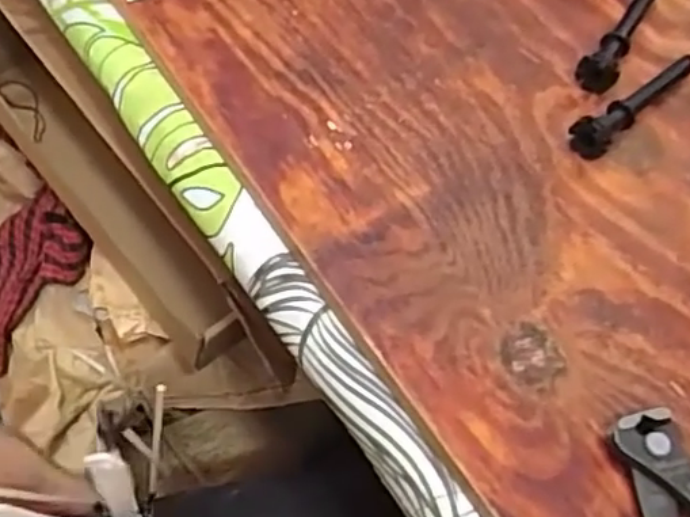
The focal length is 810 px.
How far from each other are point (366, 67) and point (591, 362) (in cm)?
19.5

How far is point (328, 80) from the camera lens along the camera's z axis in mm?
433

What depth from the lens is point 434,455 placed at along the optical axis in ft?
1.144

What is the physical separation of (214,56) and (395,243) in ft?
0.489

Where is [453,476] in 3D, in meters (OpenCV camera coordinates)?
(0.046, 0.092, 0.343)

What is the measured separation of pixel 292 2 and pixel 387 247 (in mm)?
169

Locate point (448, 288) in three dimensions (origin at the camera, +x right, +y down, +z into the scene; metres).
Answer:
(0.047, 0.014, 0.376)

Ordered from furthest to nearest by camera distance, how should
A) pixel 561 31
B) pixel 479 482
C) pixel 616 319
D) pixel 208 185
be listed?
pixel 561 31 > pixel 208 185 > pixel 616 319 > pixel 479 482

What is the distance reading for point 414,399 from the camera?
345 mm

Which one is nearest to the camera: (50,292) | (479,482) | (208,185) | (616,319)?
(479,482)

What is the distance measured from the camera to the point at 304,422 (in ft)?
2.960

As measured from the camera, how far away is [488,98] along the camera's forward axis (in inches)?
17.26

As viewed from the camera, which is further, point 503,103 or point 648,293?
point 503,103

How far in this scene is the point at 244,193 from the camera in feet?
1.340

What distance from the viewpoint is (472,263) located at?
1.258ft

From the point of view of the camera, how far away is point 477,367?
0.357 metres

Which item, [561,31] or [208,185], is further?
[561,31]

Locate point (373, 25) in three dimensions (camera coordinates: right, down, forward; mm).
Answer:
(16, -132, 461)

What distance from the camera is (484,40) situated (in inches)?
18.14

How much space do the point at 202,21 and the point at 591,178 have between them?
0.741ft

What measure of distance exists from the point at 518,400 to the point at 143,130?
0.246 m

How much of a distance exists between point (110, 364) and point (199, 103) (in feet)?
1.398
